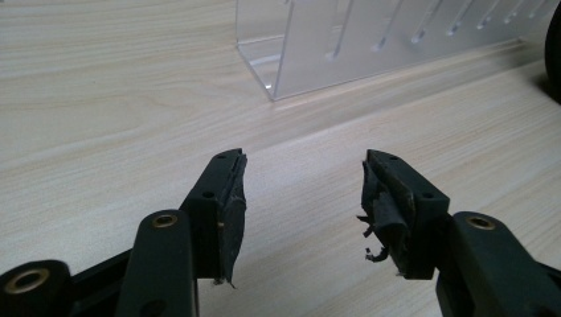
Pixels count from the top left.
Check which of the surface at 455,106 and the surface at 36,255 is farther from the camera.
The surface at 455,106
If I'm looking through this camera, how far away is the surface at 523,208?
About 7.1in
Measure the straight-line distance from the surface at 523,208 to the surface at 36,255.
About 10.5in
the camera and the surface at 295,103 more than 18in apart? (Y/N)
N
How far away does the surface at 250,279 sit from the point where this was shot?
About 5.2in
Need to know the nearer one: the surface at 445,225 or the surface at 233,284.
The surface at 445,225
